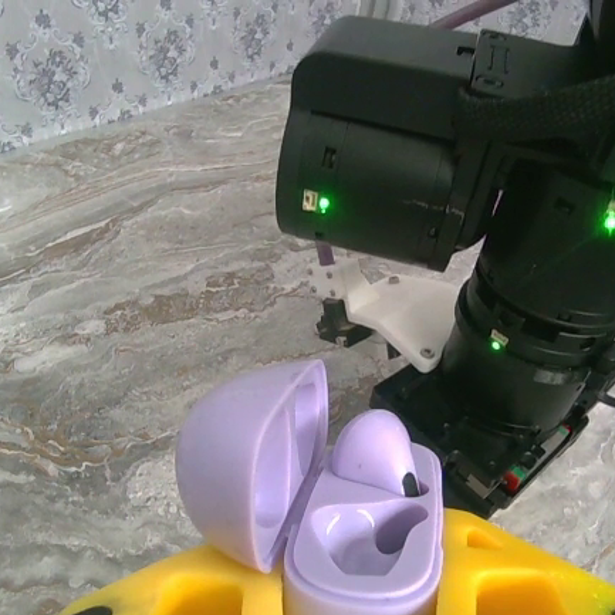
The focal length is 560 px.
The physical width of the lilac earbud comes out to 12 millimetres.
In this image, the depth of the case lid is roughly 67 millimetres.
Between the lilac case and the lilac earbud, the one lying at greater depth is the lilac earbud.
